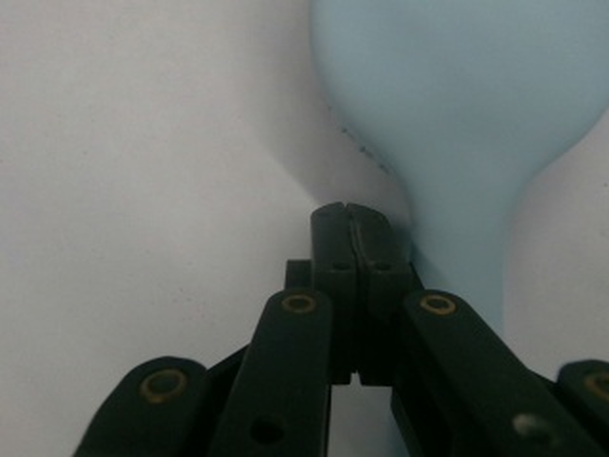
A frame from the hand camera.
How far off is the blue brush at column 471, row 105 from whoever took this picture? [inches] Answer in a sentence.
The camera's distance to the blue brush at column 471, row 105 comes out to 2.9 inches.
need distance point column 373, row 339 to the blue brush at column 471, row 105
[inches] Answer in a sentence.
Measured in 3D, the distance from point column 373, row 339 to the blue brush at column 471, row 105 is 1.8 inches.
Distance between point column 484, row 132 and point column 461, row 149 please
[inches] Answer in a sentence.
The direct distance between point column 484, row 132 and point column 461, row 149 works out to 0.2 inches.
Where along the depth axis is point column 50, row 408, counting from the camera? [inches] Answer in a sentence.
The photo places point column 50, row 408 at a depth of 4.9 inches.
